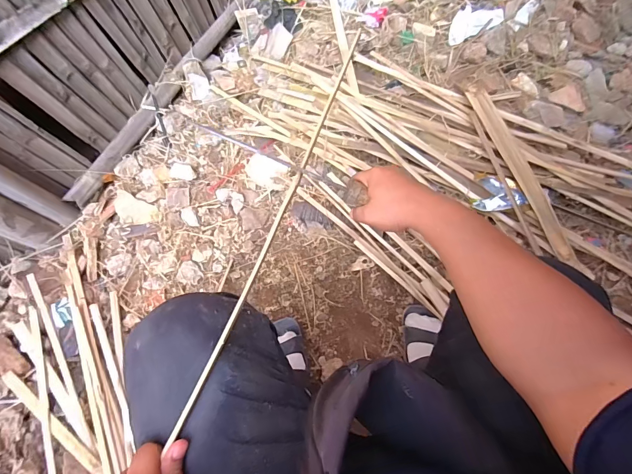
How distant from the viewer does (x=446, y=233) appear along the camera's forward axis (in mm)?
362

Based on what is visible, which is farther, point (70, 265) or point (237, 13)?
point (237, 13)

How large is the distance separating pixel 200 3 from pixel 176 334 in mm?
1015

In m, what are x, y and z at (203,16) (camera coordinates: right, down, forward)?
(-0.334, -0.662, 1.030)

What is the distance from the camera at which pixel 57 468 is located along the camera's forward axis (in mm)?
708

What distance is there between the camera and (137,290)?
2.726 feet

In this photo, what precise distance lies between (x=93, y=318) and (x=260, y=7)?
1009 mm

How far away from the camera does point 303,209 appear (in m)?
0.880

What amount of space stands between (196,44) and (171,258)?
2.064 feet

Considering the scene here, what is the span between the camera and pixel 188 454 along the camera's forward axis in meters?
0.360

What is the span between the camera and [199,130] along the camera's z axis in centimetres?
94.9

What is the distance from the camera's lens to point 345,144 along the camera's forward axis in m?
0.889

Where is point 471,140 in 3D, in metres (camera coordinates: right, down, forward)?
(0.386, -0.241, 0.834)

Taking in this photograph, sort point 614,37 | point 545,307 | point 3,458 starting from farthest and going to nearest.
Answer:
point 614,37 → point 3,458 → point 545,307

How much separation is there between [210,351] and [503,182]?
72.0cm

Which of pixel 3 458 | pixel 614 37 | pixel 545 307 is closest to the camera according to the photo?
pixel 545 307

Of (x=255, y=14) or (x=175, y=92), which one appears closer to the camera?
(x=175, y=92)

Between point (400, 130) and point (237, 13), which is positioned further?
point (237, 13)

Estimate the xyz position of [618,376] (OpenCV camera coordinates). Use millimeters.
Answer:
(231, 106, 259)

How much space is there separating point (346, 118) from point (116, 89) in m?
0.581

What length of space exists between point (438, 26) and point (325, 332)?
94.9 cm

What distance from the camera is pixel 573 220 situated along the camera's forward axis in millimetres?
806

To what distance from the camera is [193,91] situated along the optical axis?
0.986 m
